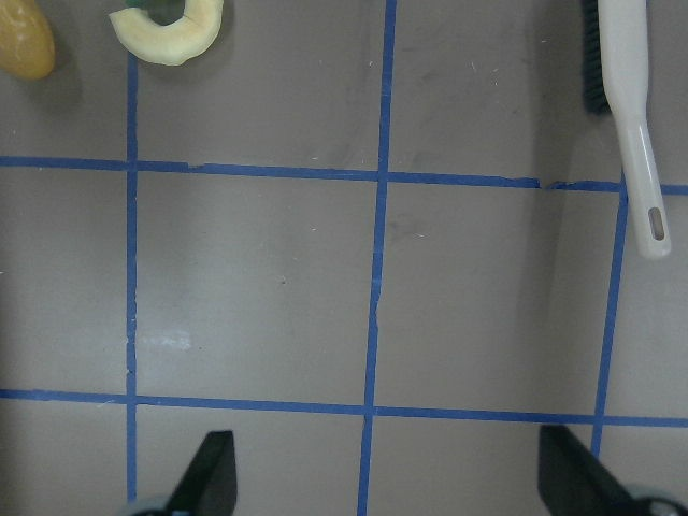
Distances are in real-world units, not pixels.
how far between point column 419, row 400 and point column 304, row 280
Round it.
approx 17 centimetres

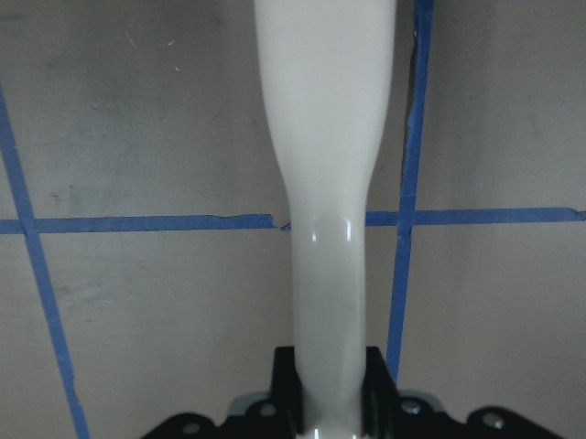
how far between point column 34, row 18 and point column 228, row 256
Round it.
approx 17 centimetres

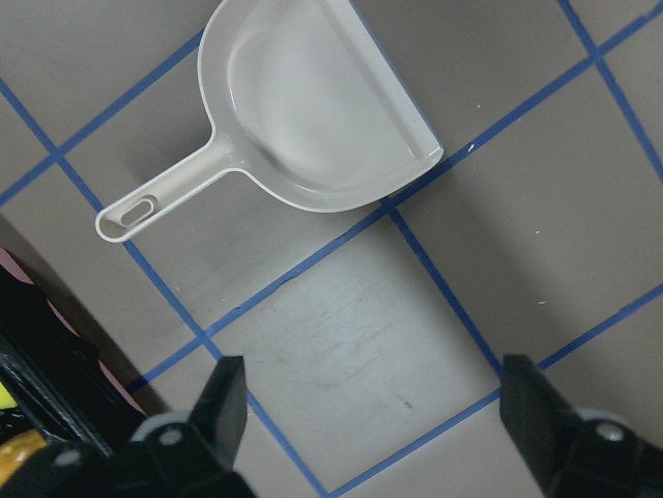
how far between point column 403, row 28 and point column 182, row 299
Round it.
approx 35 centimetres

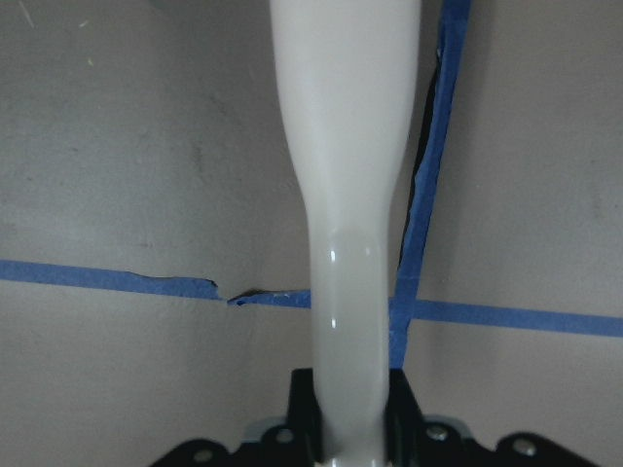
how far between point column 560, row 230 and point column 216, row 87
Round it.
approx 15 centimetres

